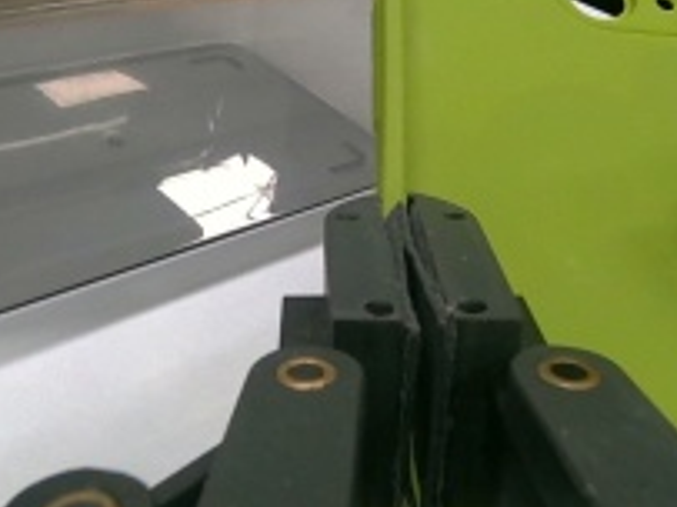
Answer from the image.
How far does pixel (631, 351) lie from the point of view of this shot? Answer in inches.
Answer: The depth is 4.4 inches.
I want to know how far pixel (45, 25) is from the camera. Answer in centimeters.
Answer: The camera is 18.2 centimeters from pixel (45, 25).
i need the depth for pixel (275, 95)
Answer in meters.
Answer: About 0.247 meters.
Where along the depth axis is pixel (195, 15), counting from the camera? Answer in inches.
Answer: 8.2 inches, roughly.
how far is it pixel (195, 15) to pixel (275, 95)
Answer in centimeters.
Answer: Straight line: 4.6 centimeters.
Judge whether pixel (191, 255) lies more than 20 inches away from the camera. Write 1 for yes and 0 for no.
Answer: 0
